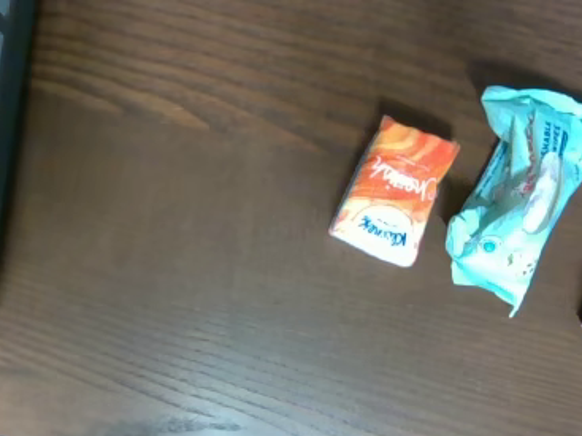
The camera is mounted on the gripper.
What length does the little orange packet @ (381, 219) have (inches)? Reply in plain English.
The longest side of the little orange packet @ (381, 219) is approximately 2.9 in.

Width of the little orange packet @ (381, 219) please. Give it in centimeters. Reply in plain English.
Width-wise, the little orange packet @ (381, 219) comes in at 4.6 cm.

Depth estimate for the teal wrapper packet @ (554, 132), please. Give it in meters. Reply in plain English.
Measured from the camera, the teal wrapper packet @ (554, 132) is 0.270 m away.

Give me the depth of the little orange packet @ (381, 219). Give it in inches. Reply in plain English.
From where the picture was taken, the little orange packet @ (381, 219) is about 11.3 in away.

